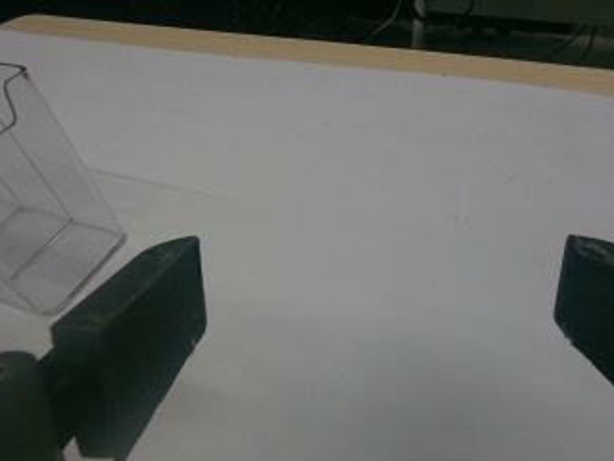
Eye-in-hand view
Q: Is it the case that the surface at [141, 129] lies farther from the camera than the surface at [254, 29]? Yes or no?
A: No
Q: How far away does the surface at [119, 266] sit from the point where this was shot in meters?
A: 0.236 meters
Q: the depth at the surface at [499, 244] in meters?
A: 0.213 meters
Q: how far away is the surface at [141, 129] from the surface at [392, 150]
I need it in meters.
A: 0.193 meters
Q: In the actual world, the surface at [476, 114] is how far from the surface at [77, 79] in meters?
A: 0.360 meters
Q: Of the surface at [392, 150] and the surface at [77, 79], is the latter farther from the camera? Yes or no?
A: Yes
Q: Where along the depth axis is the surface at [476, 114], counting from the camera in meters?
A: 0.297 meters
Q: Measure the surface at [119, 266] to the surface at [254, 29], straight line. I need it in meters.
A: 1.674 meters
